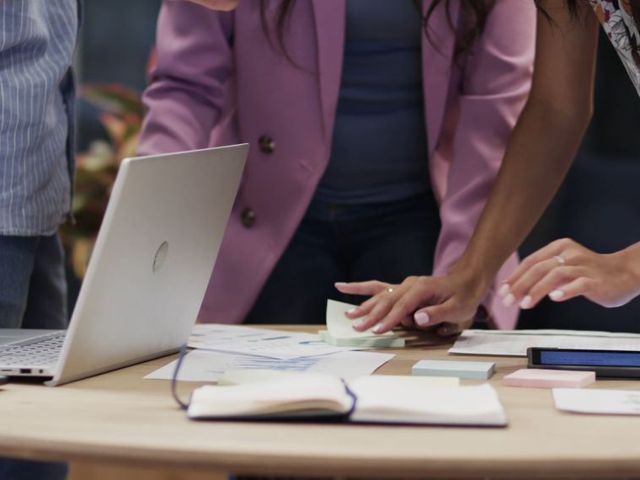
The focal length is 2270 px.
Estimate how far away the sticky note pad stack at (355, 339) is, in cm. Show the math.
Edge pixels: (325, 320), (405, 340)
Real size ≈ 8.8 cm
Size in pixels = √((405 − 325)² + (340 − 320)²) = 82 px
Depth = focal length × real size / size in pixels = 2270 × 8.8 / 82 = 243.6 cm
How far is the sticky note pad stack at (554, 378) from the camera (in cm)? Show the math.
Edge pixels: (503, 377), (595, 381)
Real size ≈ 8.7 cm
Size in pixels = √((595 − 503)² + (381 − 377)²) = 92 px
Depth = focal length × real size / size in pixels = 2270 × 8.7 / 92 = 214.7 cm
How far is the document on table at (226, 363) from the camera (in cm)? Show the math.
Edge pixels: (163, 366), (381, 366)
Real size ≈ 21.8 cm
Size in pixels = 381 − 163 = 218 px
Depth = focal length × real size / size in pixels = 2270 × 21.8 / 218 = 227.0 cm
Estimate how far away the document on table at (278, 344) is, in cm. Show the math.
Edge pixels: (190, 334), (347, 351)
Real size ≈ 16.8 cm
Size in pixels = √((347 − 190)² + (351 − 334)²) = 158 px
Depth = focal length × real size / size in pixels = 2270 × 16.8 / 158 = 241.4 cm
